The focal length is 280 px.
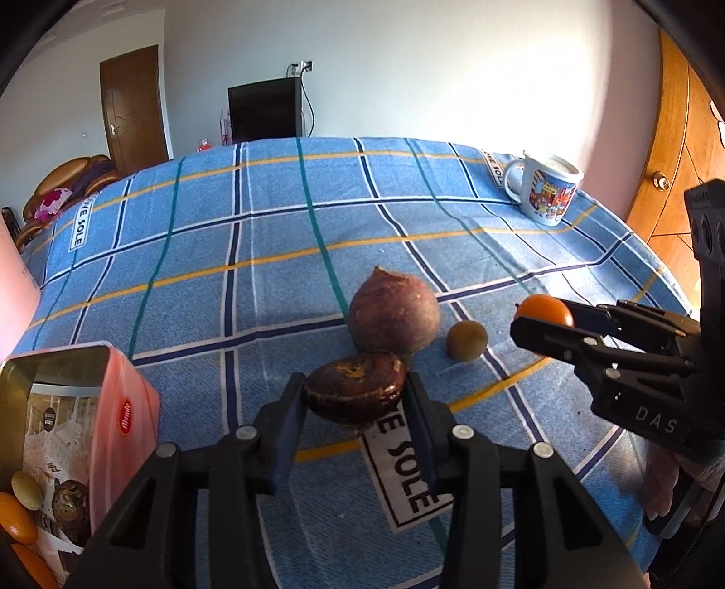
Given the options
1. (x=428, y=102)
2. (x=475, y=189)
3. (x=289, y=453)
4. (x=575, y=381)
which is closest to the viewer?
(x=289, y=453)

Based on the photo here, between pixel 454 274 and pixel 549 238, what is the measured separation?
20.8 cm

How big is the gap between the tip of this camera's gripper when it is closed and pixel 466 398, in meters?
0.07

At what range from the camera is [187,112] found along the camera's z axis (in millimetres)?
2156

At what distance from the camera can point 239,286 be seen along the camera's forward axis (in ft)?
0.63

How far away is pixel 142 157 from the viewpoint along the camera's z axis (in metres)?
2.60

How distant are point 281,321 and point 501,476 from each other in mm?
147

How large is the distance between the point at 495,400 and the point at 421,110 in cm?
127.8

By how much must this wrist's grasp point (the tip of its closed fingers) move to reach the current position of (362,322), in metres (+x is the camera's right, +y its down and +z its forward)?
(0.004, -0.029, 0.004)

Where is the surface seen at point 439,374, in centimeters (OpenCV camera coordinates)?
(4.9, 3.7, 15.2)

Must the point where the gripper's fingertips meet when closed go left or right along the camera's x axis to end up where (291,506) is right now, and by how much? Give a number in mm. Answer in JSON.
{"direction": "left", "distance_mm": 27}

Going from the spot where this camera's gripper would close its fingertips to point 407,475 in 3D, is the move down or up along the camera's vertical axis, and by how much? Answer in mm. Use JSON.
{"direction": "down", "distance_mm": 43}

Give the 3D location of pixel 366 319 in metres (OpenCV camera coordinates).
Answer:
(0.006, 0.005, 0.132)

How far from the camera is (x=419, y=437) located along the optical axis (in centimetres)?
8.3

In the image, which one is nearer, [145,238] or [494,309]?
[494,309]

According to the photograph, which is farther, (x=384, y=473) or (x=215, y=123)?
(x=215, y=123)

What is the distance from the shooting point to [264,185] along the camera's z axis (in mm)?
275

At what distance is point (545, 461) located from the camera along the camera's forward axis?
56 mm

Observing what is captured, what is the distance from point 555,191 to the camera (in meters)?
0.28

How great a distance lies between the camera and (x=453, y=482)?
0.06 metres

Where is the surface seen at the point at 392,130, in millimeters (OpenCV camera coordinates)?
(182, -862, 1122)

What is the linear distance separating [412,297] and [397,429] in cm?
6.5

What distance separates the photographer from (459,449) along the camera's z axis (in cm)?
6.8

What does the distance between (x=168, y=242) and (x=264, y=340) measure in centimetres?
17.5

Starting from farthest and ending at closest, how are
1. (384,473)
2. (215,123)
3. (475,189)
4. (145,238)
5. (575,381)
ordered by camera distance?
(215,123) → (475,189) → (145,238) → (575,381) → (384,473)

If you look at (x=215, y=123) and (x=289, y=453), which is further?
(x=215, y=123)

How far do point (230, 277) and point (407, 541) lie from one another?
205mm
